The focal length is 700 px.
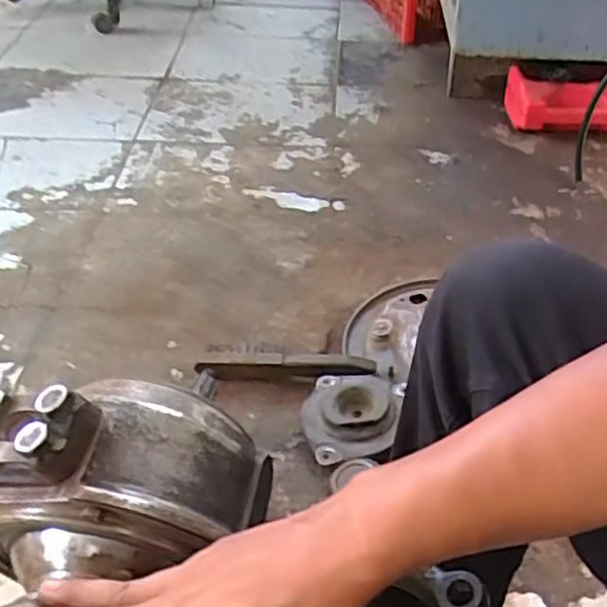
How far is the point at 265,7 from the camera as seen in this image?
1.948 meters

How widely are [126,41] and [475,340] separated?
1.586m

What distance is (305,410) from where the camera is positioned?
86.3 centimetres

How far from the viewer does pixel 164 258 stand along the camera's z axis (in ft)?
3.788

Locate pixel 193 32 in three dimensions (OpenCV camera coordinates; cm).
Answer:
(-26.0, -66.2, 176.1)

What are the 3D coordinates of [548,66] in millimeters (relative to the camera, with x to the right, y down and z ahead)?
(484, -469, 1329)

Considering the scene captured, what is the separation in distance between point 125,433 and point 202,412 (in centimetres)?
5.2

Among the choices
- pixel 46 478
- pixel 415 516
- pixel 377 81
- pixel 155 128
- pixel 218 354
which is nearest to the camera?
pixel 415 516

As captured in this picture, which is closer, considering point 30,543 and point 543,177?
point 30,543

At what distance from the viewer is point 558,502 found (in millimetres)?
306

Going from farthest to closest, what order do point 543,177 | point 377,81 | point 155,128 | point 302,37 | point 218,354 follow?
point 302,37
point 377,81
point 155,128
point 543,177
point 218,354

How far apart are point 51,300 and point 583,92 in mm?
1033

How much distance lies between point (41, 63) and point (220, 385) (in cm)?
108.9

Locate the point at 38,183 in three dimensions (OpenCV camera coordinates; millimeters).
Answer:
(-467, -215, 1325)

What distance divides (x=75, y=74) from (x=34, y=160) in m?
0.362

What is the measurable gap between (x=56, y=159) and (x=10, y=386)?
21.77 inches

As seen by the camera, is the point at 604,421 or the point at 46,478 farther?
the point at 46,478

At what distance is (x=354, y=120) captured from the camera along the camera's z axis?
150.6 cm

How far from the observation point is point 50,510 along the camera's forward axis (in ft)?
1.320

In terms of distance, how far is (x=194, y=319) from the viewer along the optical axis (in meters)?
1.043

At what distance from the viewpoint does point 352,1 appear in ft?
6.468

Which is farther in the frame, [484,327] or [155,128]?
[155,128]

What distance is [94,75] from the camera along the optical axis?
163.7cm
